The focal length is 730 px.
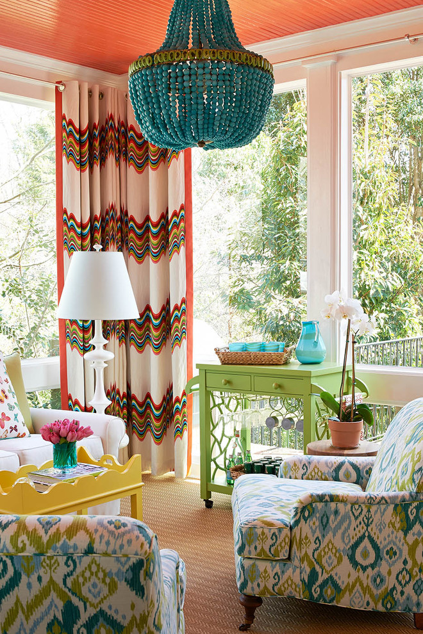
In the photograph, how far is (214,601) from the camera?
2918mm

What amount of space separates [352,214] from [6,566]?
130 inches

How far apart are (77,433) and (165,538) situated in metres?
0.90

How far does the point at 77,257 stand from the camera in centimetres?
413

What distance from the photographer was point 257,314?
15.2 ft

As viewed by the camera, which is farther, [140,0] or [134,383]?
[134,383]

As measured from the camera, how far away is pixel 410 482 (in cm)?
251

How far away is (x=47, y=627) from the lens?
53.9 inches

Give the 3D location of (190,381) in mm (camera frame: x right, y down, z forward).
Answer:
(-126, 390, 4402)

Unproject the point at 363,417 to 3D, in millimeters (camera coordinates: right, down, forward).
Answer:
(749, 493, 3576)

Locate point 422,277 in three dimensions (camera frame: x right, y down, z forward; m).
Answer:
(1.16, -0.22, 4.01)

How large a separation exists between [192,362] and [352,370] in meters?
1.47

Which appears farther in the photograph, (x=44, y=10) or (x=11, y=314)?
(x=11, y=314)

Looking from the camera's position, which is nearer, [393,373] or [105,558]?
[105,558]

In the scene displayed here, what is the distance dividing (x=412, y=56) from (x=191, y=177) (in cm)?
160

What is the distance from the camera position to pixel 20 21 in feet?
12.9

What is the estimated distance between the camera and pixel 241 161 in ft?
15.4

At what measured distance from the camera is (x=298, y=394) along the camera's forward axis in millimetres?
3801

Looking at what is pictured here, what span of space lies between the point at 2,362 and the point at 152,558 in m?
2.84

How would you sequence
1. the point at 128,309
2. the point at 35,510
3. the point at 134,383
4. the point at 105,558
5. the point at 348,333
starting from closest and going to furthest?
the point at 105,558 → the point at 35,510 → the point at 348,333 → the point at 128,309 → the point at 134,383

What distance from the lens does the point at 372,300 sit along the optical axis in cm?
417

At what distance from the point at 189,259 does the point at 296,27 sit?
156cm

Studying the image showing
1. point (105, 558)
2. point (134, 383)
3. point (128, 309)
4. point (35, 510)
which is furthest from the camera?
point (134, 383)
